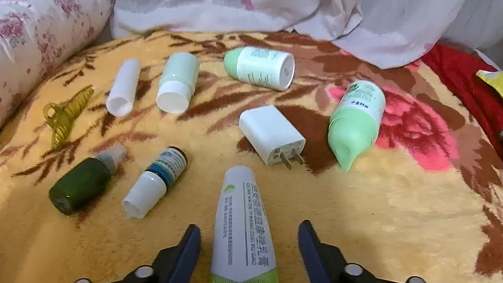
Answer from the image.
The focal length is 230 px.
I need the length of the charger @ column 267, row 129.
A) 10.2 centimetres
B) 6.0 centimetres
B
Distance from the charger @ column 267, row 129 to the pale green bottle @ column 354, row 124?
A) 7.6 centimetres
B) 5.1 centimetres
A
